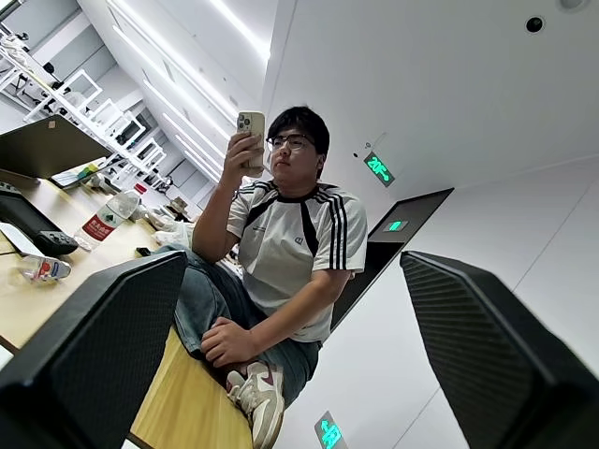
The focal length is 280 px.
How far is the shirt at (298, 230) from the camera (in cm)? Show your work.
Real size ≈ 45.3 cm
Endpoints: (239, 259), (360, 201)
Apparent size = √((360 - 239)² + (259 - 201)²) = 134 px
Depth = focal length × real size / apparent size = 280 × 45.3 / 134 = 94.7 cm
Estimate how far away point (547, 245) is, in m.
1.289
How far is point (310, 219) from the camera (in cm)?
91.8
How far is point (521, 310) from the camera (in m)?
0.060
